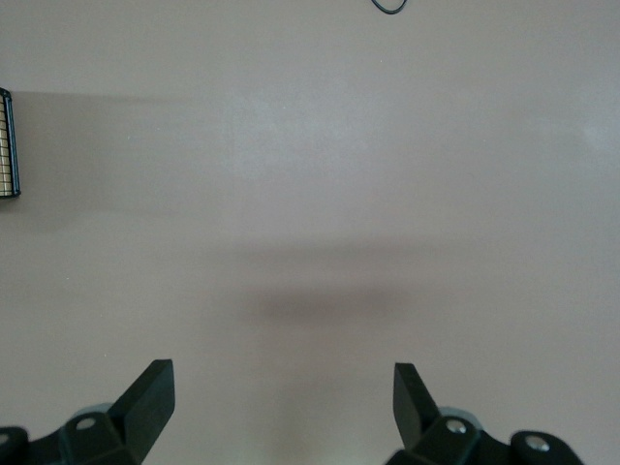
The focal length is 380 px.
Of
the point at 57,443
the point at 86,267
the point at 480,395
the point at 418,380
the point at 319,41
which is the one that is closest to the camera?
the point at 57,443

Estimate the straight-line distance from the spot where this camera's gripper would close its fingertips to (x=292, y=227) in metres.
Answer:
0.44

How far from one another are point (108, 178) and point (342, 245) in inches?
14.91

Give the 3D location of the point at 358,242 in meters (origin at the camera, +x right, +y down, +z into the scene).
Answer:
(0.074, 0.014, 0.600)

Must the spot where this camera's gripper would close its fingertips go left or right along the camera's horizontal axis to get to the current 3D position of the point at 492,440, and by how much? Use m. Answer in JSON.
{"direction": "right", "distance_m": 0.063}

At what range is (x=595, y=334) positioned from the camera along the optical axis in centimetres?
63.1

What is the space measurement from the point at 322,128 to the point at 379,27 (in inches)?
6.71

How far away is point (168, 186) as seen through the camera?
58.1 centimetres

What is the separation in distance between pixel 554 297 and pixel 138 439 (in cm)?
68.2

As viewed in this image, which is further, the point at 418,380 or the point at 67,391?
the point at 67,391

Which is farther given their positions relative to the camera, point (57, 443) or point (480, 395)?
point (480, 395)

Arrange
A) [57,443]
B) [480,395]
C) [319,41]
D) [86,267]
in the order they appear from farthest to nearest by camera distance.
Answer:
[480,395] → [86,267] → [319,41] → [57,443]

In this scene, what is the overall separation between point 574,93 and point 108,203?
0.75 m

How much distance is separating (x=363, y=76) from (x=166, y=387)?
0.53m

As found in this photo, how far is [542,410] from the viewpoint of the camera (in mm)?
649

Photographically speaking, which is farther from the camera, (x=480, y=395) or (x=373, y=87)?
(x=480, y=395)

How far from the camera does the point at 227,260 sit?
0.60 metres

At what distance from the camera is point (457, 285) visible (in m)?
0.61

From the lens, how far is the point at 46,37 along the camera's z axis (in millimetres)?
547

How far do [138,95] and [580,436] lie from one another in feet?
3.07

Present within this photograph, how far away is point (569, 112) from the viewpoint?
57.9 centimetres

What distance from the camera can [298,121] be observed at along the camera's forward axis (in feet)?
1.88

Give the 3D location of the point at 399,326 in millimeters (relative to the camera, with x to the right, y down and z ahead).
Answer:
(145, 154, 621)

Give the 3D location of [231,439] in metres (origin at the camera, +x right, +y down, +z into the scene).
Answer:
(-0.140, 0.354, 0.642)

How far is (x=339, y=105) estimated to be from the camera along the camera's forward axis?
570 millimetres

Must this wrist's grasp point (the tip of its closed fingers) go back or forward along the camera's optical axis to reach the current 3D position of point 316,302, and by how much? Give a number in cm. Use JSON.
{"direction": "forward", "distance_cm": 44.8}

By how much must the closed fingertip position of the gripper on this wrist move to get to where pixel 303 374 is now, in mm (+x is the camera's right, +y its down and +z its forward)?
(-4, 176, 465)
